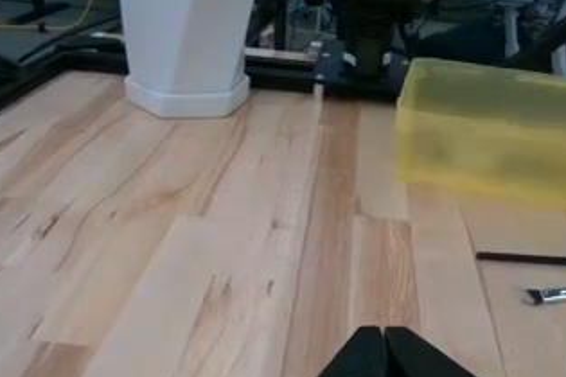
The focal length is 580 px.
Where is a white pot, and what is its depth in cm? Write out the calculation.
Location: (182, 11)
Opposite edges: (124, 35), (245, 35)
Size in pixels = 245 − 124 = 121 px
Real size ≈ 11.9 cm
Distance = focal length × real size ÷ size in pixels = 580 × 11.9 ÷ 121 = 57.0 cm
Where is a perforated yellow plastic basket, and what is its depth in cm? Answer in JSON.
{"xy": [505, 130], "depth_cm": 49.1}
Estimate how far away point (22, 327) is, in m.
0.319
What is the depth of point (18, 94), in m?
0.607
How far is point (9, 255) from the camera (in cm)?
37.3
